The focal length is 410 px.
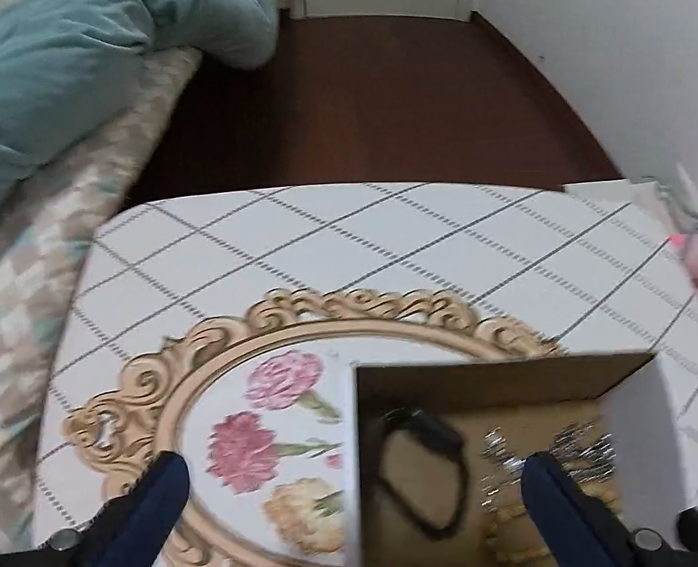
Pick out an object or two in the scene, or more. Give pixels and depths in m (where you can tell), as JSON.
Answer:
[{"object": "black watch-like band", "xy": [422, 475]}, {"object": "grey diamond grid", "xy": [416, 245], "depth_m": 0.301}, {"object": "beige bead strand", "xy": [514, 547]}, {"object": "gold-framed floral tray", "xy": [245, 455], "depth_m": 0.213}]

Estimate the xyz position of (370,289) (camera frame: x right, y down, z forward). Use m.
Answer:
(0.014, 0.004, 0.278)

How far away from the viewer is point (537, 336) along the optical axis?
0.257m

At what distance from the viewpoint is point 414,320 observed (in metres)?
0.264

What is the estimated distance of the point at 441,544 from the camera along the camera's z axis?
0.182 m

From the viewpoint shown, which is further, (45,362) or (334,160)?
(334,160)

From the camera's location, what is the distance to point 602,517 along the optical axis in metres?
0.065

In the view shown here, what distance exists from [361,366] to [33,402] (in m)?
0.274

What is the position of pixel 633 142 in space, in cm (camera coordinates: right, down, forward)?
(77.0, -41.8, 86.2)

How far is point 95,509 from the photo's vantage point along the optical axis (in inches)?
7.37

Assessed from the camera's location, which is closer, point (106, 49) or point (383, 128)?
point (106, 49)

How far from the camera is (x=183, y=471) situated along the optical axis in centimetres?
9.9

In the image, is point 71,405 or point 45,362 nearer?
point 71,405

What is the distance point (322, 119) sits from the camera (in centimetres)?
116.9

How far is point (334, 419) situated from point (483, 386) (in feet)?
0.290

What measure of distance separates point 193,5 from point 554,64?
125.7 cm

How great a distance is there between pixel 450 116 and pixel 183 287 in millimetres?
1151

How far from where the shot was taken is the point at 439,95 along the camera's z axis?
50.10 inches
